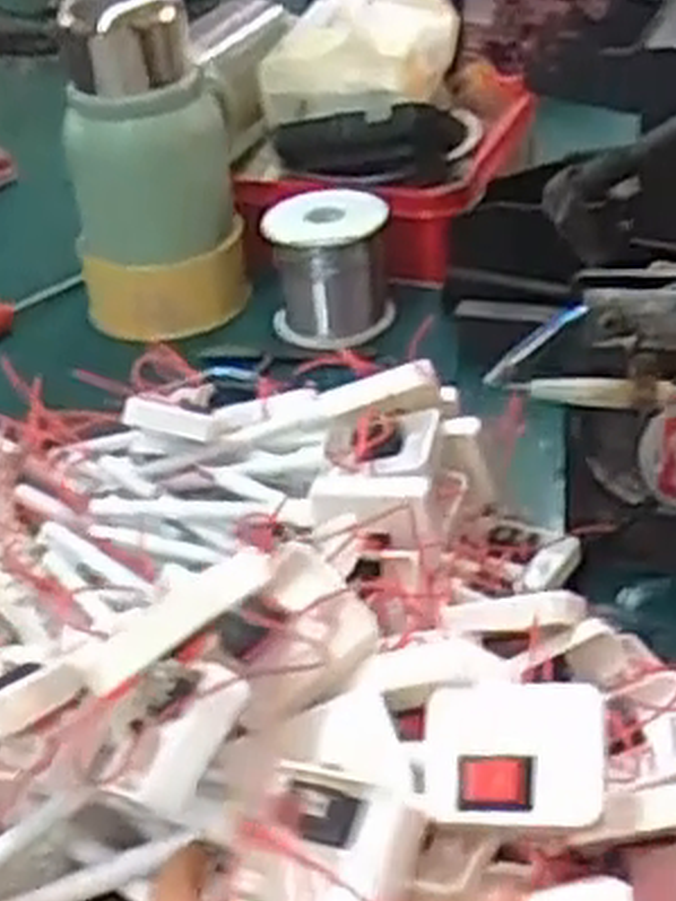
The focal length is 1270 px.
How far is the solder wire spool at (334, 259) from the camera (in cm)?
71.4
